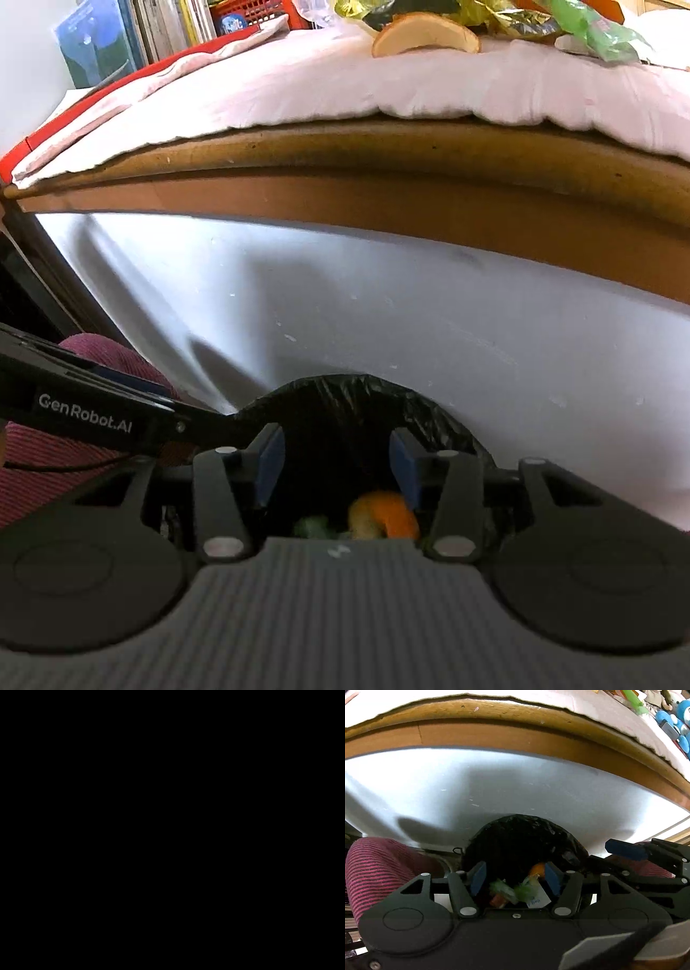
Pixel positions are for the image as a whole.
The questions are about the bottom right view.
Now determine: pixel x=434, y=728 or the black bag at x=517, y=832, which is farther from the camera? the black bag at x=517, y=832
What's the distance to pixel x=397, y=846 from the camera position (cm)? approximately 25 centimetres
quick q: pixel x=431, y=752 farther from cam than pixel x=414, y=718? yes
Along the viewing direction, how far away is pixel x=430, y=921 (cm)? approximately 5 centimetres
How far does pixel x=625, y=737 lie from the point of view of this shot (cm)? approximately 11 centimetres
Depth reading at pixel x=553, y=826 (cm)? approximately 35 centimetres
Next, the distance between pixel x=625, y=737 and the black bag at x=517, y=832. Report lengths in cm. approximately 27 centimetres
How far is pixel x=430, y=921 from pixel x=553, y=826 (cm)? approximately 33 centimetres
